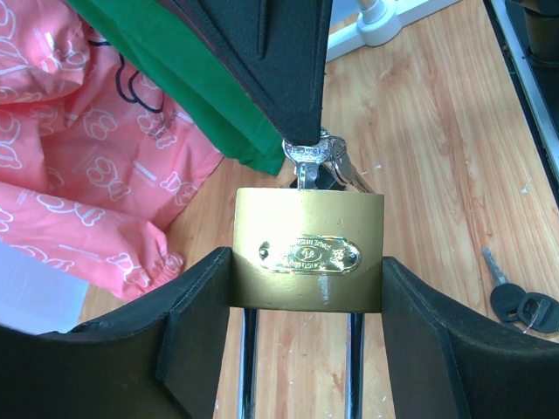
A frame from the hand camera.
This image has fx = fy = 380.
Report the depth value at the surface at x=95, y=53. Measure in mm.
roughly 493 mm
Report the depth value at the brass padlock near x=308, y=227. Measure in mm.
roughly 137 mm
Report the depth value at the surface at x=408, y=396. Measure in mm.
roughly 94 mm
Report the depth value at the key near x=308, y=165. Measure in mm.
roughly 148 mm
